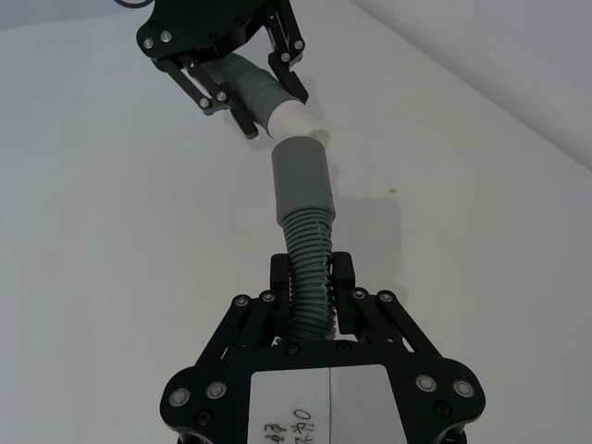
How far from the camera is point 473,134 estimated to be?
12.76 inches

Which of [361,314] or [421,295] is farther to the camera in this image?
[421,295]

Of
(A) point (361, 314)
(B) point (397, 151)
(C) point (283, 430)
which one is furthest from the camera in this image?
(B) point (397, 151)

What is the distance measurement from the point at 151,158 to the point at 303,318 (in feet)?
0.81

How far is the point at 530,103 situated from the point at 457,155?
0.09 m

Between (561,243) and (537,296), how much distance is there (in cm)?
4.8

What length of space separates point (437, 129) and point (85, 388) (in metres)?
0.34

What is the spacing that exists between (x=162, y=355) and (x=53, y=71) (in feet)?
1.17

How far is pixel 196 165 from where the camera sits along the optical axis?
0.33 meters

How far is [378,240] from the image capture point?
0.28 m

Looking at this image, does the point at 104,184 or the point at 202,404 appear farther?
the point at 104,184

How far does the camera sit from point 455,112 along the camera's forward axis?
0.34 metres

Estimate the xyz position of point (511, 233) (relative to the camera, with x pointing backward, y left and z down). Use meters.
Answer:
(-0.272, -0.162, 0.009)

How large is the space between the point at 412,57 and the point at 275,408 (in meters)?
0.39

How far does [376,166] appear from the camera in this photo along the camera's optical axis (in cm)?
31.5

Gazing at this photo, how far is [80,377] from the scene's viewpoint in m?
0.24

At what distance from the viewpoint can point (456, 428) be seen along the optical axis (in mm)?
99

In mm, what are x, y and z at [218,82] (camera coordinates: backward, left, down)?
(-206, 45, -79)

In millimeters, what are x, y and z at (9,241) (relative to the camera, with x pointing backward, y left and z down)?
(-299, 240, 17)

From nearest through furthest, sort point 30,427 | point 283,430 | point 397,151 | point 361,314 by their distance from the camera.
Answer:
point 283,430
point 361,314
point 30,427
point 397,151

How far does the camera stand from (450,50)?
1.203 ft

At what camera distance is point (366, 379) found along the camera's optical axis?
108mm

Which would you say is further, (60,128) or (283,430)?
(60,128)
